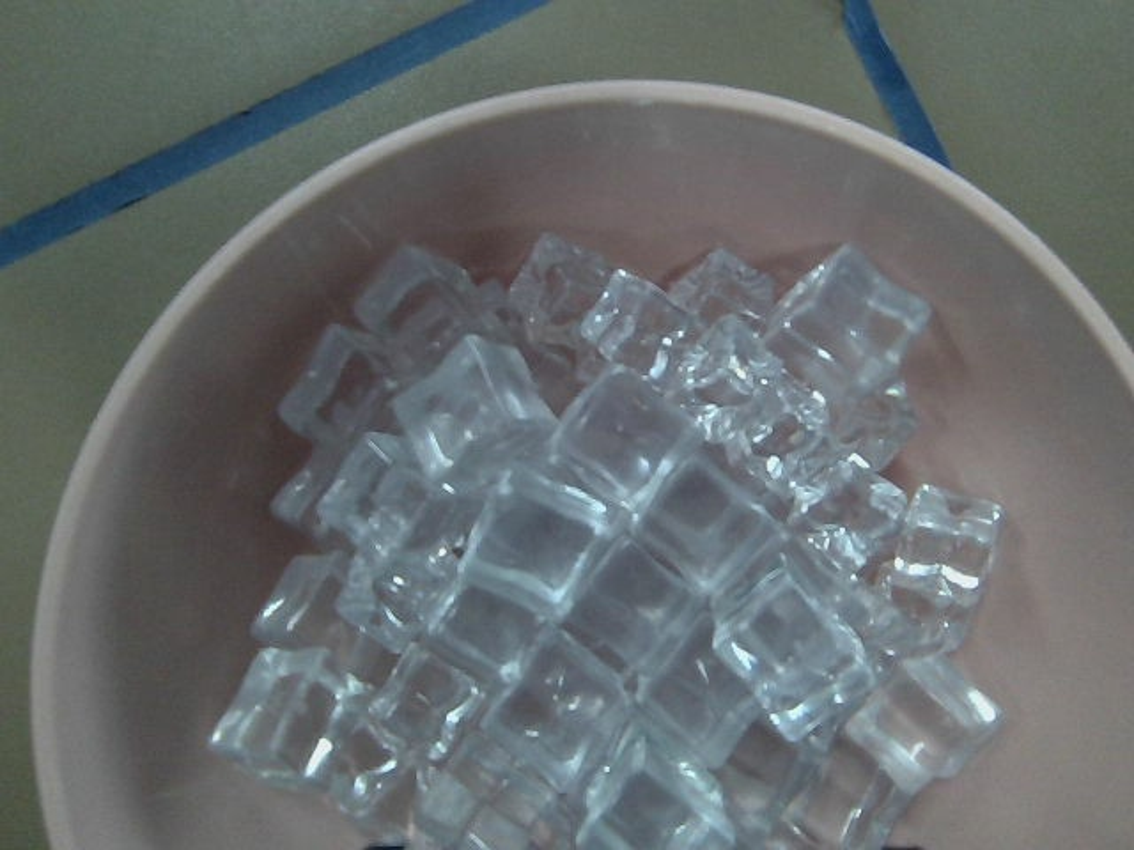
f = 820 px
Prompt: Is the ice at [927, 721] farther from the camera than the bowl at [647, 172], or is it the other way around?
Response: The ice.

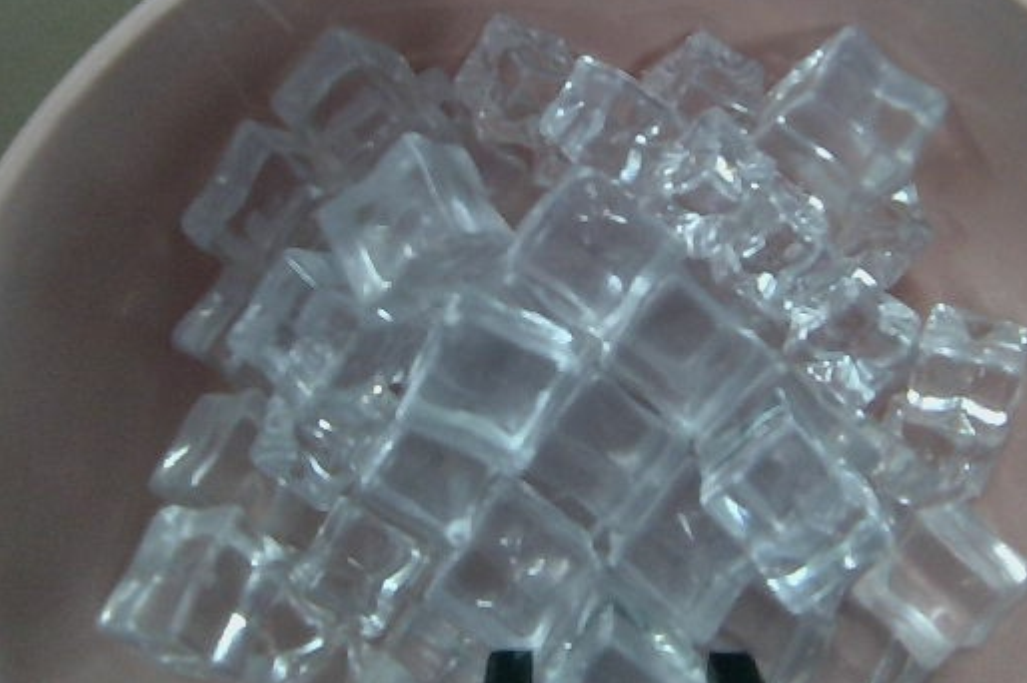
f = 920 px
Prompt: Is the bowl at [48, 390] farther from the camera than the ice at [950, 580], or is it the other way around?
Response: The ice.

